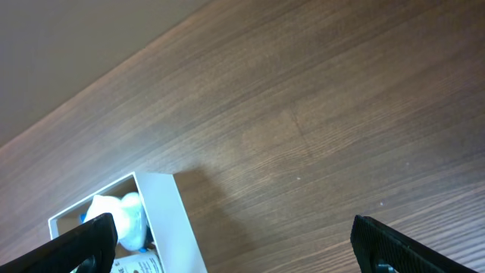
the box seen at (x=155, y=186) lateral offset relative to the gripper	Left: 5.4 inches.
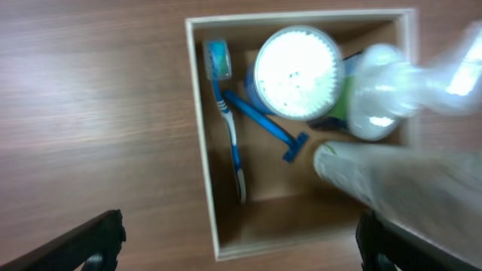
the box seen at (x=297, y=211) lateral offset relative to the gripper	Right: 2.4 inches.
